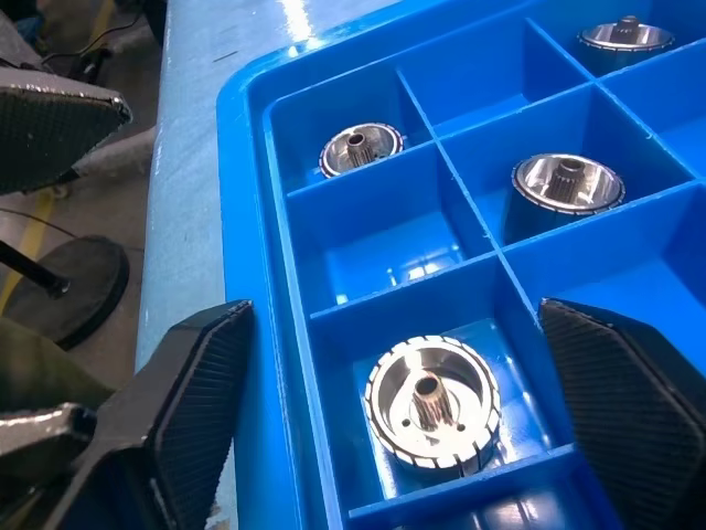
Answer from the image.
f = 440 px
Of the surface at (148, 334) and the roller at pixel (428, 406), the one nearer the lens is the roller at pixel (428, 406).
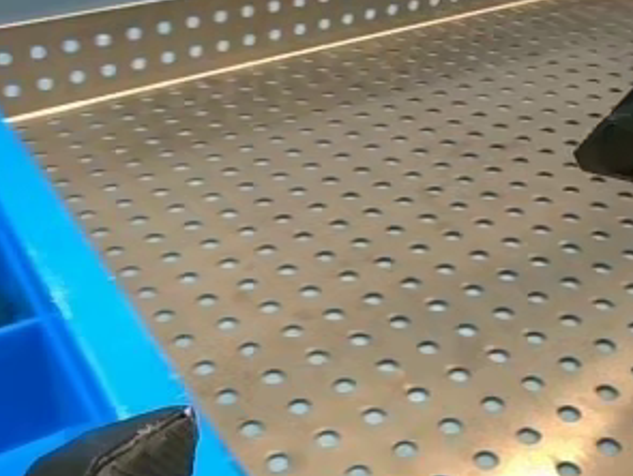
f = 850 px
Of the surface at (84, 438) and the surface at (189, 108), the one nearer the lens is the surface at (84, 438).
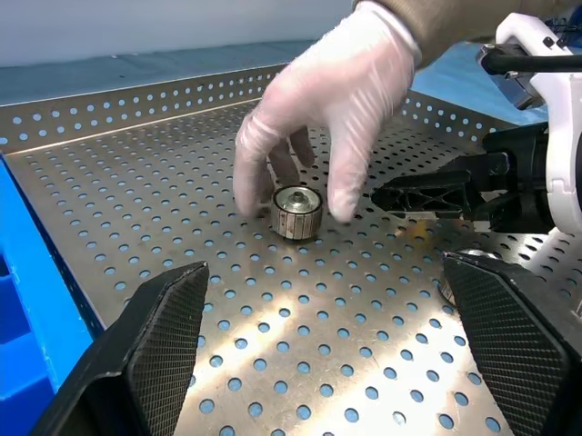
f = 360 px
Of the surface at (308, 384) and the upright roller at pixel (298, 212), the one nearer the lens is the surface at (308, 384).
